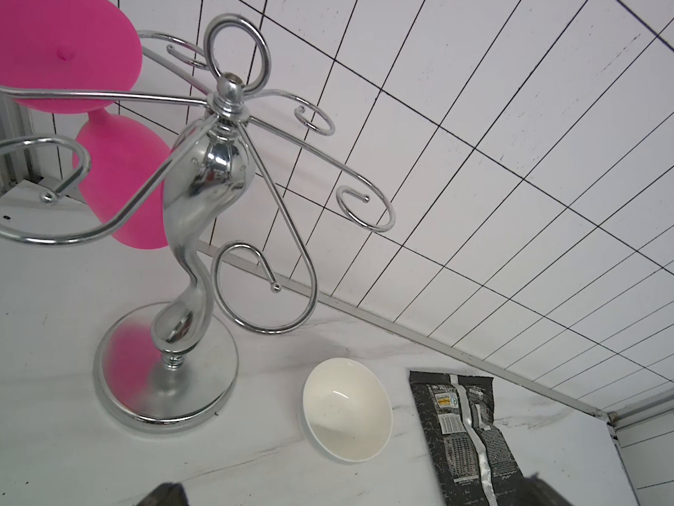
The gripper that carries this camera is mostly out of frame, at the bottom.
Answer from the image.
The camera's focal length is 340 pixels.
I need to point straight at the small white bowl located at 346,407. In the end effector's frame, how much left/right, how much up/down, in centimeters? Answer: Go 0.7 cm to the right and 24.2 cm down.
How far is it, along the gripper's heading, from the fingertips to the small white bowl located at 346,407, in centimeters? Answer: That'd be 28.9 cm.
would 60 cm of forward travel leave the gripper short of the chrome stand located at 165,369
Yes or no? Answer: no
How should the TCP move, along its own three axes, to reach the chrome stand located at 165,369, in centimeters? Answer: The TCP reaches the chrome stand located at 165,369 after a tool-frame translation of 20.1 cm to the left, 15.5 cm down and 25.4 cm forward.
